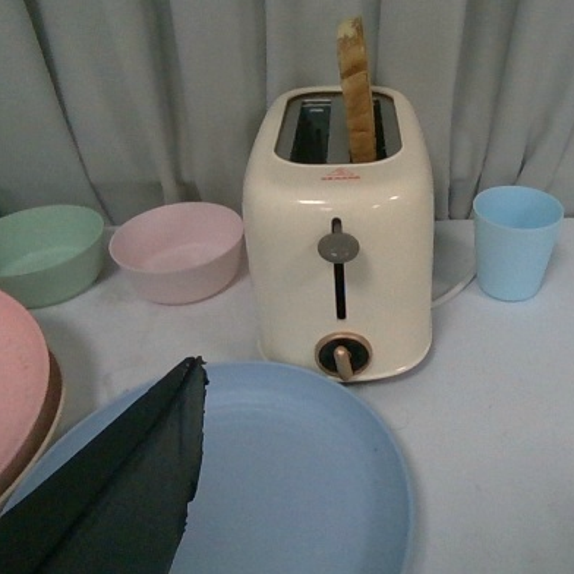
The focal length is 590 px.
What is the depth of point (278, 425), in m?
0.402
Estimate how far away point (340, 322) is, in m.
0.395
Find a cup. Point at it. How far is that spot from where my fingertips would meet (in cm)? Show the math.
Where the fingertips would meet: at (418, 360), depth ≈ 10.0 cm
Cup: at (517, 242), depth ≈ 47.8 cm
Ahead = object depth − fingertip depth = 47.8 − 10.0 = 37.8 cm
Right of the fingertips ≈ 11.1 cm
Down from the fingertips ≈ -1.2 cm
Distance = √(ahead² + right² + down²) = √(37.8² + 11.1² + (-1.2)²) = 39.4 cm
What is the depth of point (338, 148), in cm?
42.6
